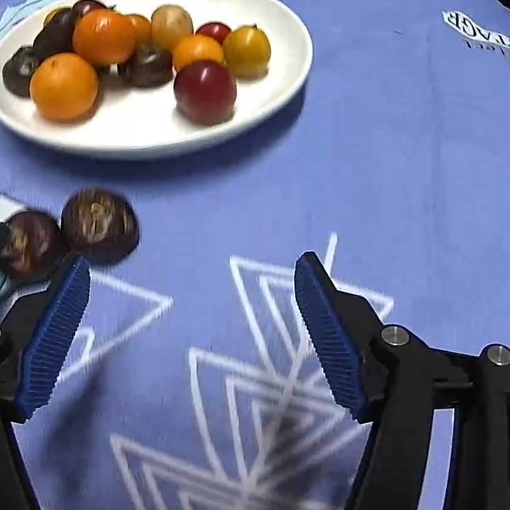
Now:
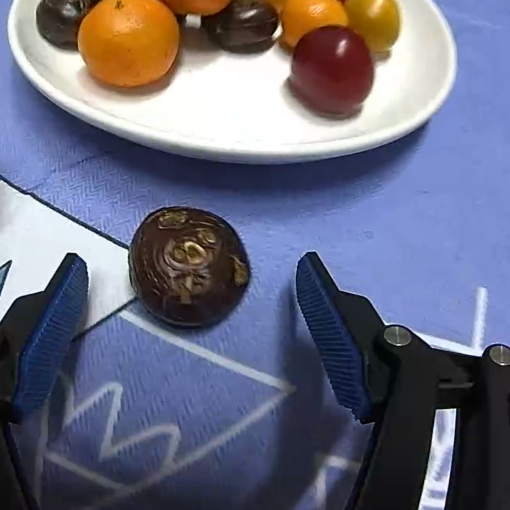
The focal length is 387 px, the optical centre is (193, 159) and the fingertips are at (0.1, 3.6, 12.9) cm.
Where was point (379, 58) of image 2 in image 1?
[259, 77]
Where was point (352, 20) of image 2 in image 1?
[228, 52]
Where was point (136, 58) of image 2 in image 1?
[68, 100]
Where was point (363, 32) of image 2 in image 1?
[237, 60]
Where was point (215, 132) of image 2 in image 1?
[123, 143]
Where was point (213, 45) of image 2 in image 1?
[126, 84]
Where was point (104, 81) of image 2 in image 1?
[50, 117]
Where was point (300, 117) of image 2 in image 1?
[182, 127]
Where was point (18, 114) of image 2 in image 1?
out of view
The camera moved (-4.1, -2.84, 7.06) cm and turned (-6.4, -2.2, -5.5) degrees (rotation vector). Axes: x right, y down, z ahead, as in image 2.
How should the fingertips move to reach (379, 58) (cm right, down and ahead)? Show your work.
Same point in image 1: (259, 77)
Lens distortion: too large to triangulate
Depth by eye ≈ 19.8 cm
Right of the camera ≈ 10.7 cm
Down from the camera ≈ -5.8 cm
From the fingertips = (right, down, depth) − fingertips = (10.7, -5.8, 19.8) − (0.1, 3.6, 12.9) = (10.6, -9.4, 6.9) cm
Would the fingertips close on that exact spot? no
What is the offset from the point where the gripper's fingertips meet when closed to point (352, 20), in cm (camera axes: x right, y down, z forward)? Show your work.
Same point in image 1: (228, 52)
Lens distortion: too large to triangulate
Depth by eye ≈ 18.4 cm
Right of the camera ≈ 8.4 cm
Down from the camera ≈ -7.4 cm
From the fingertips = (right, down, depth) − fingertips = (8.4, -7.4, 18.4) − (0.1, 3.6, 12.9) = (8.3, -11.0, 5.5) cm
Would the fingertips close on that exact spot? no
